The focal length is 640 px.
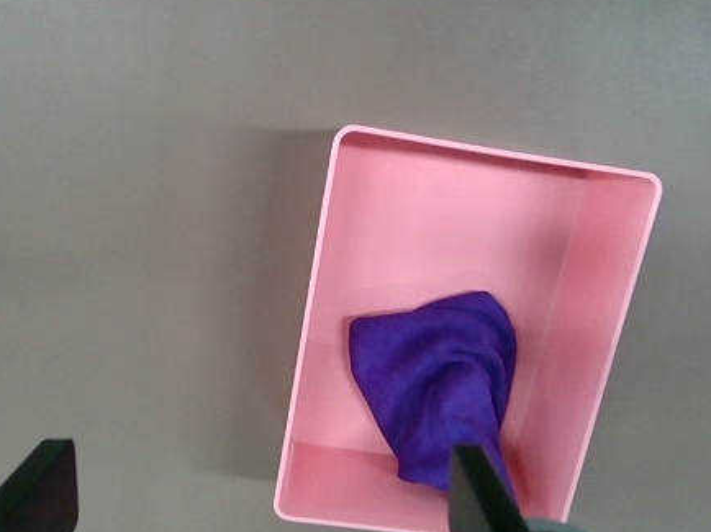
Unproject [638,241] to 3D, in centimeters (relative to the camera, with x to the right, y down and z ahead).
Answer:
(21.0, -1.9, 48.5)

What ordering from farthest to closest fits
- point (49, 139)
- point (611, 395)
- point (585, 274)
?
1. point (611, 395)
2. point (585, 274)
3. point (49, 139)

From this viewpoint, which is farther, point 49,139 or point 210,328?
point 210,328

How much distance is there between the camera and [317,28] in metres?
0.509

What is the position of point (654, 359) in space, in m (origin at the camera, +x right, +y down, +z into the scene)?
(0.281, 0.087, 0.623)

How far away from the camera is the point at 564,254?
58.4 centimetres

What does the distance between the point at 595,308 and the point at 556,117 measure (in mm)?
165

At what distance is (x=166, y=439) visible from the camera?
0.604 m

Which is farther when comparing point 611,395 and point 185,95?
point 611,395

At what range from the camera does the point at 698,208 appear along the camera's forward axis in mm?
583

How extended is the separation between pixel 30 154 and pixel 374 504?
42.0 centimetres

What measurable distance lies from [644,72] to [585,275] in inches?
7.07

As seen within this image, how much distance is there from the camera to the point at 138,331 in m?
0.570

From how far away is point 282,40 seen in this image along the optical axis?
509 mm

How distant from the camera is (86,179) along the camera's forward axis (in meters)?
0.526

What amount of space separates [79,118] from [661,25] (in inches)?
19.45

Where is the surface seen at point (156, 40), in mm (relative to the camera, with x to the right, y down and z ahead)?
(-163, -186, 499)

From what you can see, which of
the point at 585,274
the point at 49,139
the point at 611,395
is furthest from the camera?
the point at 611,395

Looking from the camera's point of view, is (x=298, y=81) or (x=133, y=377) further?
(x=133, y=377)

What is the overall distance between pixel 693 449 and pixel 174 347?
1.687 ft

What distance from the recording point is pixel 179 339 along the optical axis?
576mm

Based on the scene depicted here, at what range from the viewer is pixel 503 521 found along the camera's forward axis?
0.121 meters

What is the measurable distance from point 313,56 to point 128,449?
40.4 centimetres
